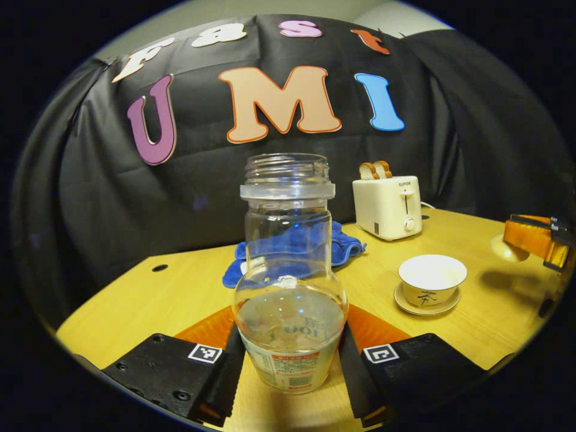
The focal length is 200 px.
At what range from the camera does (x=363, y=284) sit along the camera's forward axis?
254 mm

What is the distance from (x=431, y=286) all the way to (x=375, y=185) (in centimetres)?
30.2

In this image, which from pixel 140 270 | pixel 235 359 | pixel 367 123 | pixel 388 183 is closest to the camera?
pixel 235 359

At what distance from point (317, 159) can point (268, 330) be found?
87mm

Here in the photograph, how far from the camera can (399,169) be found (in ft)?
1.84

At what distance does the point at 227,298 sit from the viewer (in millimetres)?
274

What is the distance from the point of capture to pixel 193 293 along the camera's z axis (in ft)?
0.97

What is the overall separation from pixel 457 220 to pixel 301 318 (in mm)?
614

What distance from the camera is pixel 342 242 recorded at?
0.35 m

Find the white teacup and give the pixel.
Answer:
(431,276)

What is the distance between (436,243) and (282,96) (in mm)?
594

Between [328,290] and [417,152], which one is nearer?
[328,290]

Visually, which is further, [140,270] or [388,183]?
[140,270]

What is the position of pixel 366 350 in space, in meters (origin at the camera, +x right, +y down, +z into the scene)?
(0.034, 0.066, 0.059)

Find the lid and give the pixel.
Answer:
(504,248)

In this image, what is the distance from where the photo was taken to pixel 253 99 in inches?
17.95

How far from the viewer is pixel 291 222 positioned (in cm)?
7.4

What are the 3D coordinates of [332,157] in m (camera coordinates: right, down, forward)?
(0.132, -0.197, 0.536)

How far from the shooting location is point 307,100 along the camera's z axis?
47.7cm
